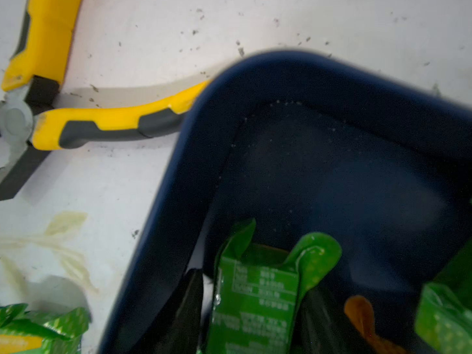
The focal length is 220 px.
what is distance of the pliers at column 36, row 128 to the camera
about 9.9cm

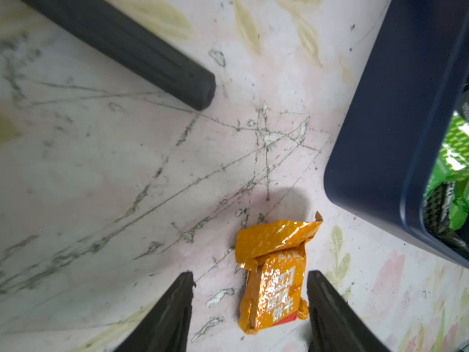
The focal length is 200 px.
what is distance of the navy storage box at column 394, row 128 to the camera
about 11.5cm

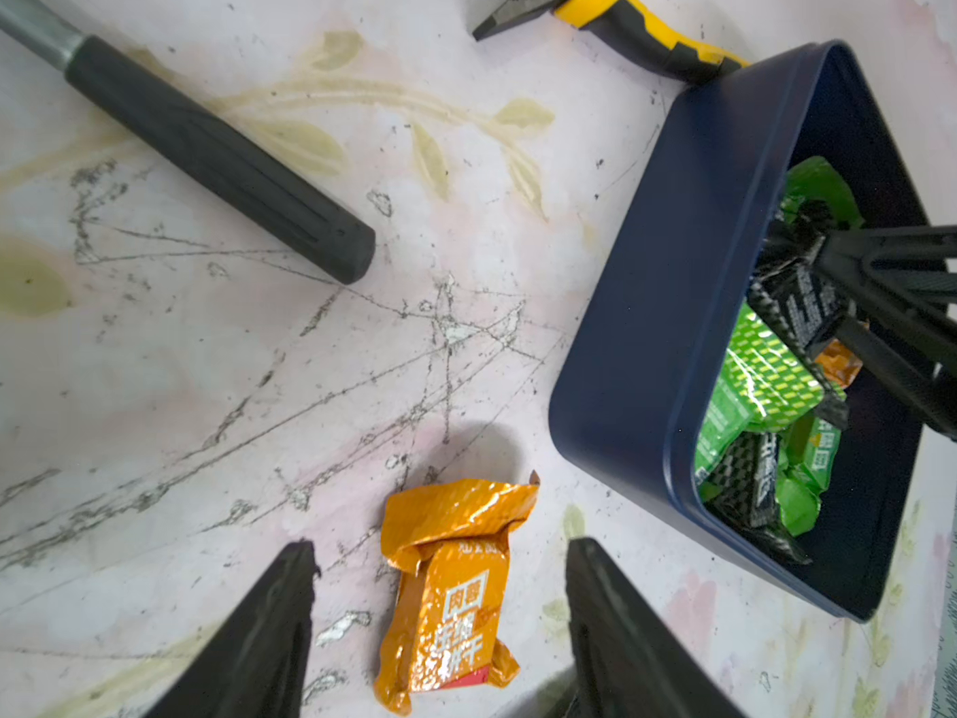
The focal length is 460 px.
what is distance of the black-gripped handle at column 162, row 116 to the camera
about 10.9cm

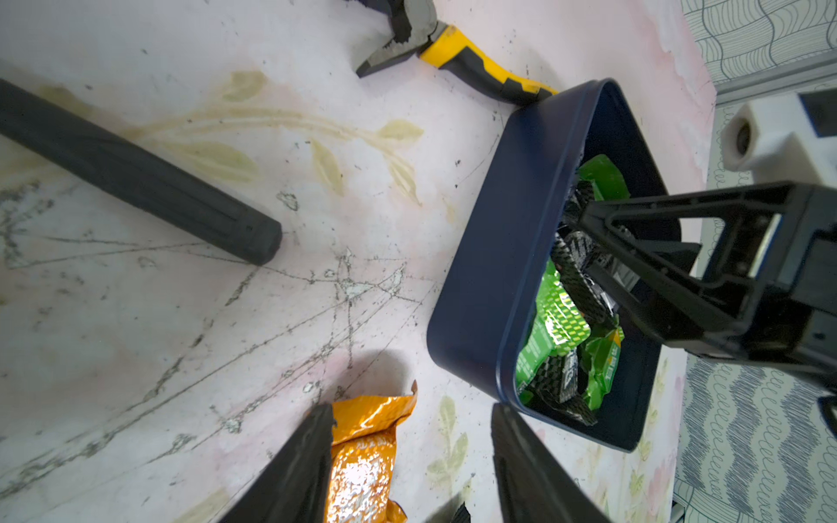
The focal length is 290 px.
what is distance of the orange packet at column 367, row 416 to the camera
about 13.4cm

